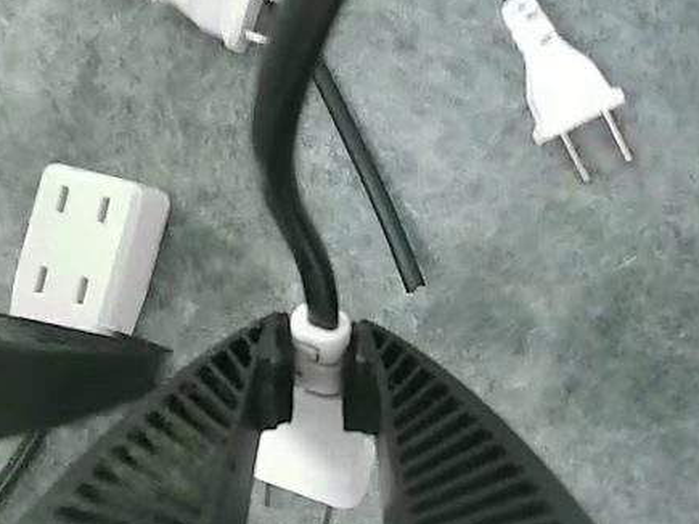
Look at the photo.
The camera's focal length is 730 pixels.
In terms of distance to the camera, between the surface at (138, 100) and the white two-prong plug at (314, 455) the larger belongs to the surface at (138, 100).
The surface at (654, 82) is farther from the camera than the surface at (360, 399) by 7.7 cm.
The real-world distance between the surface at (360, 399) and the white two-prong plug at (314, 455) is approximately 3.1 cm.
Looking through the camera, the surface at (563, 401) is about 19.2 cm away.
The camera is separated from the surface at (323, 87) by 20.9 cm.
